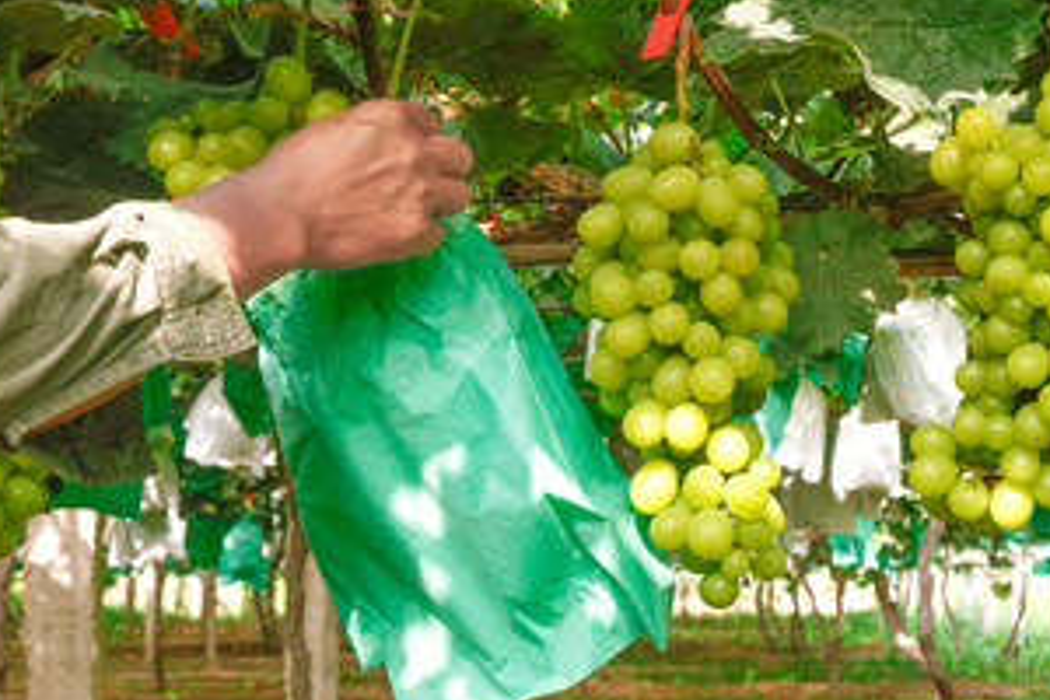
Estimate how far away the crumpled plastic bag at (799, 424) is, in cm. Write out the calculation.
Edge pixels: (819, 386), (788, 474)
True span ≈ 27.2 cm
Span in pixels = √((819 − 788)² + (474 − 386)²) = 93 px
Focal length ≈ 1460 px
Depth = focal length × true span ÷ span in pixels = 1460 × 27.2 ÷ 93 = 427.0 cm
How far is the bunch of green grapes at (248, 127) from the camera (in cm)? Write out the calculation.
Edge pixels: (164, 192), (345, 95)
True span ≈ 23.6 cm
Span in pixels = √((345 − 164)² + (192 − 95)²) = 205 px
Depth = focal length × true span ÷ span in pixels = 1460 × 23.6 ÷ 205 = 168.1 cm
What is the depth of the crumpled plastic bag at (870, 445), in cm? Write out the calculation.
Edge pixels: (865, 402), (865, 493)
True span ≈ 28.8 cm
Span in pixels = 493 − 402 = 91 px
Depth = focal length × true span ÷ span in pixels = 1460 × 28.8 ÷ 91 = 462.1 cm
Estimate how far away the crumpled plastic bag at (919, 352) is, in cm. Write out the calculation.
Edge pixels: (919, 296), (919, 424)
True span ≈ 32.2 cm
Span in pixels = 424 − 296 = 128 px
Depth = focal length × true span ÷ span in pixels = 1460 × 32.2 ÷ 128 = 367.3 cm
